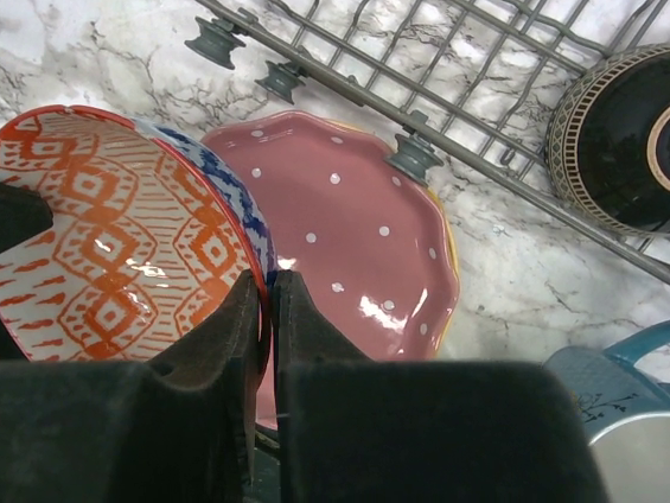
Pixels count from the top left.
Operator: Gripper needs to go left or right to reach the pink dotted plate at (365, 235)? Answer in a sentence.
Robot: For the pink dotted plate at (365, 235), it's right.
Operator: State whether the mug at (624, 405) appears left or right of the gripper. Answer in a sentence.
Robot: It's right for the mug at (624, 405).
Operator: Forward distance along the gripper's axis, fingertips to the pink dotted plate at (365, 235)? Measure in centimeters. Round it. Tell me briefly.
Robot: 9cm along the approach axis.
